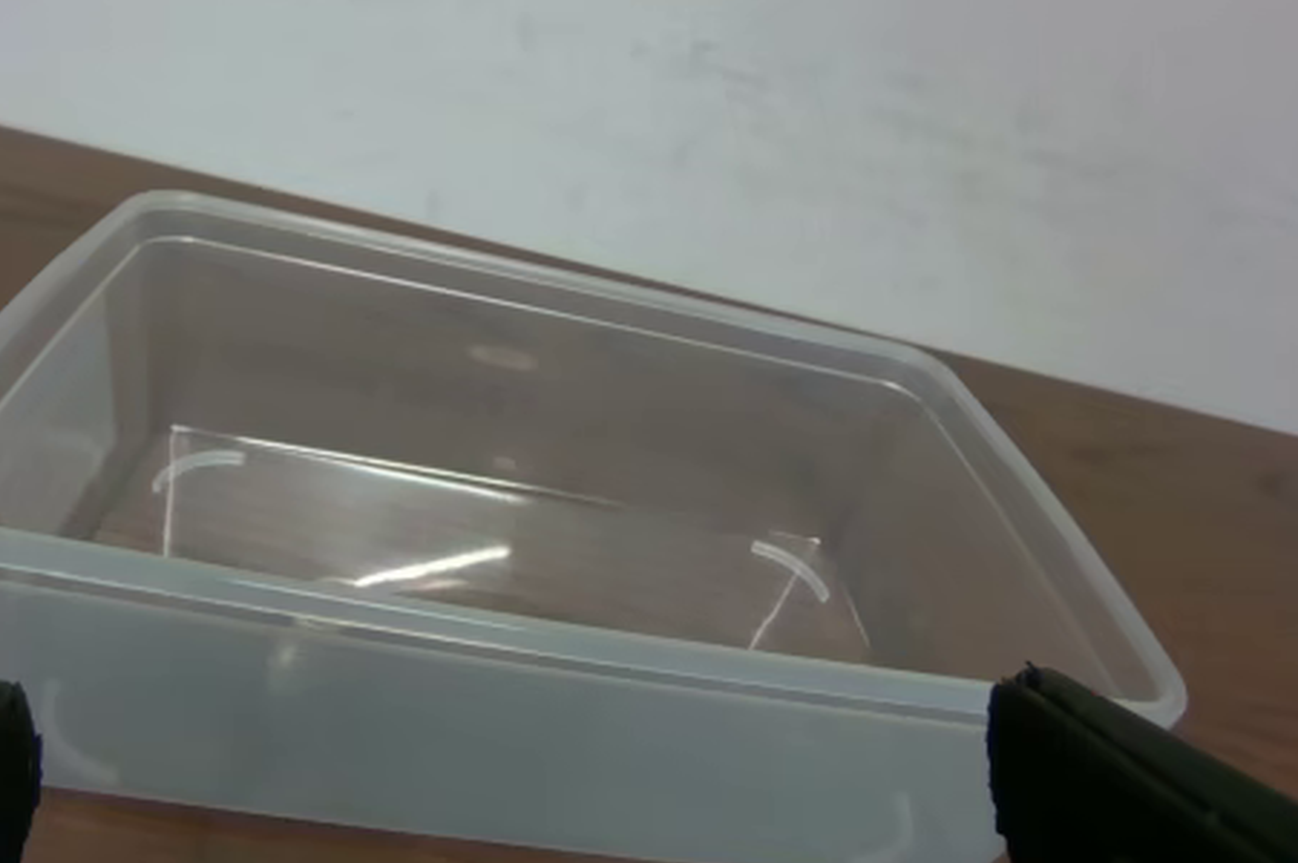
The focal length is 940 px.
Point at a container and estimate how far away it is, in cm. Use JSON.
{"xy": [438, 542], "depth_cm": 36.4}
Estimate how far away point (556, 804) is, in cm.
25.1
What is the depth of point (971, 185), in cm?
58.0
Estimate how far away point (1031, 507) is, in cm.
29.9
